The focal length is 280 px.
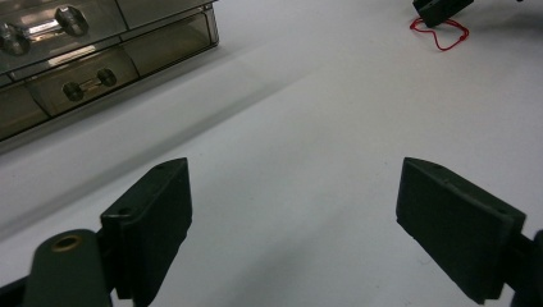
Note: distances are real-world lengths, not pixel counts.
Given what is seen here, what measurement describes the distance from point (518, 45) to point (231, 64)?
0.921 ft

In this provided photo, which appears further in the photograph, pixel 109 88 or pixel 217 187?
pixel 109 88

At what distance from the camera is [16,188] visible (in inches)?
6.83

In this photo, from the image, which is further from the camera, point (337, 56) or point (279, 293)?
point (337, 56)

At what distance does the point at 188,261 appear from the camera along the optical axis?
0.14m

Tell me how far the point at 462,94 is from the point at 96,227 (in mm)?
280

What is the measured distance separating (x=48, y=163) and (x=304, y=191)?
0.17 m

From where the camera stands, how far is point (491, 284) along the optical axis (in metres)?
0.07

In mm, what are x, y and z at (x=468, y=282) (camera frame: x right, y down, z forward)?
(52, 34, 72)

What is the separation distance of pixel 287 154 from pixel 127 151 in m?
0.11

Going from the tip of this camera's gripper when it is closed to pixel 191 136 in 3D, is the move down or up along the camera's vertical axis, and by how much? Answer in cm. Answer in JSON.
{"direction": "up", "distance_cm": 2.0}

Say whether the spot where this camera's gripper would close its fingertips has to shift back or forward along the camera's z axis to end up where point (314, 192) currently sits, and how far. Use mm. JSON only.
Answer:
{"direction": "forward", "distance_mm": 56}

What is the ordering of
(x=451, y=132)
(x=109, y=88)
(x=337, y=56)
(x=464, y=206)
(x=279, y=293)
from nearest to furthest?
(x=464, y=206) < (x=279, y=293) < (x=451, y=132) < (x=109, y=88) < (x=337, y=56)

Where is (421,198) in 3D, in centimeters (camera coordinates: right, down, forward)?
(4.7, 1.4, 8.6)

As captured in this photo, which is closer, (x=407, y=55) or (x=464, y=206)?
(x=464, y=206)

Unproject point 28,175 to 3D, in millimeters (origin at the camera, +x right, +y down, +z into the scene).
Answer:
(-158, 14, 180)

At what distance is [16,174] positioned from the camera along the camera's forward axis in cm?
18.0

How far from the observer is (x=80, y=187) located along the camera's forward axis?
17.4 cm

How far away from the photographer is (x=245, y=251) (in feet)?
0.48

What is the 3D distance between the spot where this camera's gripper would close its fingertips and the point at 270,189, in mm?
60

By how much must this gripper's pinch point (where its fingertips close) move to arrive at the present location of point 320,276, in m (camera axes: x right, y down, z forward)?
(0.015, 0.054, 0.025)

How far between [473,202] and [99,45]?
0.24m

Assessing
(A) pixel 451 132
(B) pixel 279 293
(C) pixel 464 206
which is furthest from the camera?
(A) pixel 451 132

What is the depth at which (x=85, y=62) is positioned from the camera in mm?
208

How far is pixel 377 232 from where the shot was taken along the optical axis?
15.3 cm

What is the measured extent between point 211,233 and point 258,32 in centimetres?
22.0

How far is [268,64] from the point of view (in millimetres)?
254
